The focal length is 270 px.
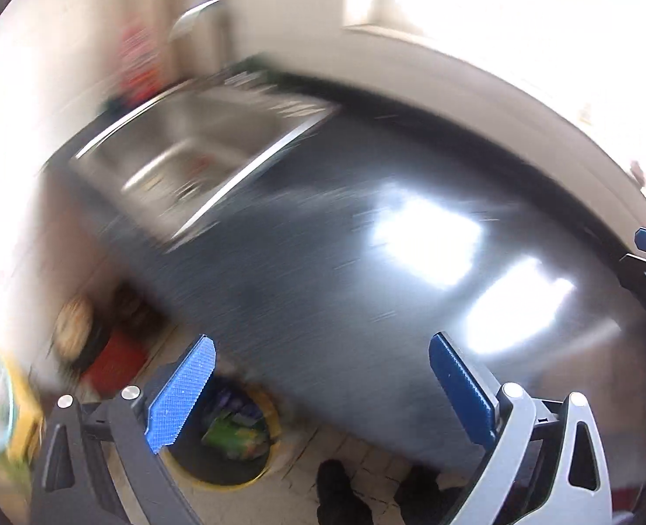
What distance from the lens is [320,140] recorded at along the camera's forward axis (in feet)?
1.329

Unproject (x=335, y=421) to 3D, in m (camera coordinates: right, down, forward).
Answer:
(0.011, 0.134, 0.198)

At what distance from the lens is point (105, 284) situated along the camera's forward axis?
81.7cm

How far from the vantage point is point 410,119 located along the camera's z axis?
46.5 cm

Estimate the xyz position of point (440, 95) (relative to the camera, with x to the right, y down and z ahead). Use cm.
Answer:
(22.5, -31.8, 40.4)

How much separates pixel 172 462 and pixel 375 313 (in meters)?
0.461

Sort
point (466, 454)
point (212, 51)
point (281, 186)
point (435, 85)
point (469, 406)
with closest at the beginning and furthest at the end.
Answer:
point (469, 406) < point (466, 454) < point (281, 186) < point (435, 85) < point (212, 51)

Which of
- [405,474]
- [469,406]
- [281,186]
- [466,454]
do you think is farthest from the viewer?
[405,474]

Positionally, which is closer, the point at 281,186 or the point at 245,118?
the point at 281,186

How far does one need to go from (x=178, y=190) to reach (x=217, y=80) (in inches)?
11.23

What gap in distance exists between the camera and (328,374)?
0.220m

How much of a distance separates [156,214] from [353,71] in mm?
463

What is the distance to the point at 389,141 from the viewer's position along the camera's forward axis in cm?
42.2

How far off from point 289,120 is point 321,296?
36.4cm

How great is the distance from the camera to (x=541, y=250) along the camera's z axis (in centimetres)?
32.0

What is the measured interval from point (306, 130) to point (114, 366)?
0.980 meters

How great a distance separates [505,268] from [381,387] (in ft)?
0.753

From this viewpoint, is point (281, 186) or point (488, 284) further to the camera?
point (281, 186)

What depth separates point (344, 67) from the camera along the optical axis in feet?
1.493

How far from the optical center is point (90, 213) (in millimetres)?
300

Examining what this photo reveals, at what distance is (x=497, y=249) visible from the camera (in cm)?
31.0

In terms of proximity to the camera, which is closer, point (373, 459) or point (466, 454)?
point (466, 454)

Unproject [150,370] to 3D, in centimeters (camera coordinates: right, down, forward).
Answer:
(-69.4, 43.9, 85.6)
